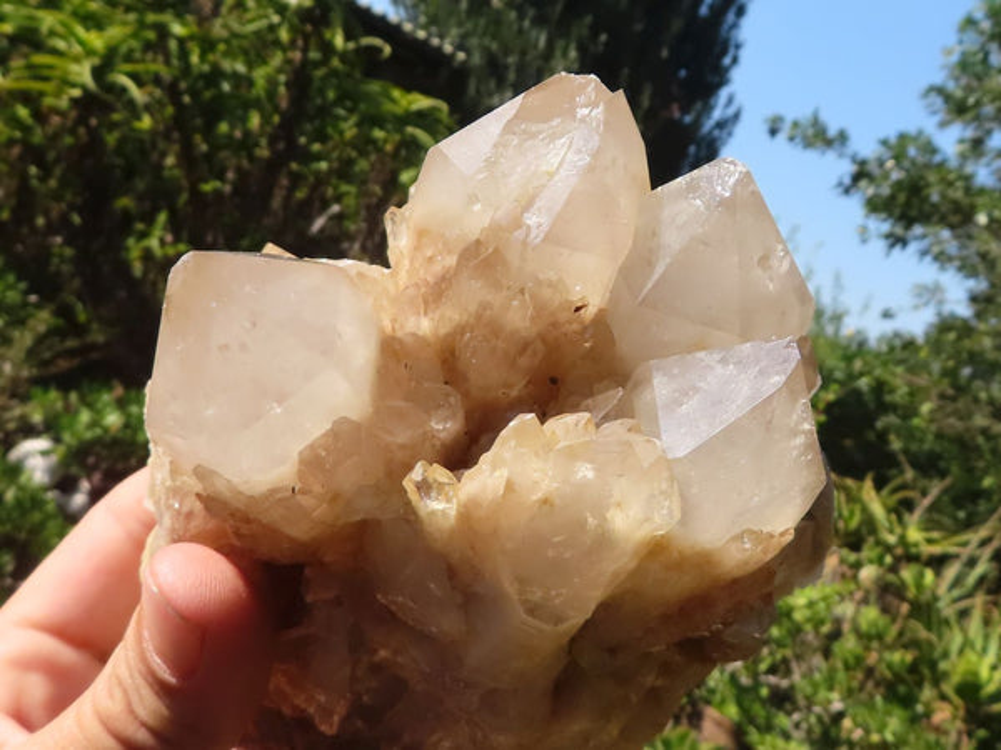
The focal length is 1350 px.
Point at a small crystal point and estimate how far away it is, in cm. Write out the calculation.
Location: (533, 189)
Endpoints: (392, 249), (643, 145)
Size in pixels = √((643 − 392)² + (249 − 145)²) = 272 px
Physical size ≈ 4.5 cm
Distance from the camera = focal length × physical size / size in pixels = 1350 × 4.5 / 272 = 22.3 cm
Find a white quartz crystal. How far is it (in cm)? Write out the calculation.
Location: (257, 364)
Endpoints: (172, 459), (341, 270)
Size in pixels = √((341 − 172)² + (459 − 270)²) = 254 px
Physical size ≈ 4.0 cm
Distance from the camera = focal length × physical size / size in pixels = 1350 × 4.0 / 254 = 21.3 cm
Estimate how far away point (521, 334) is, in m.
0.219
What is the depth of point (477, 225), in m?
0.224
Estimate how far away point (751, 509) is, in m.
0.211
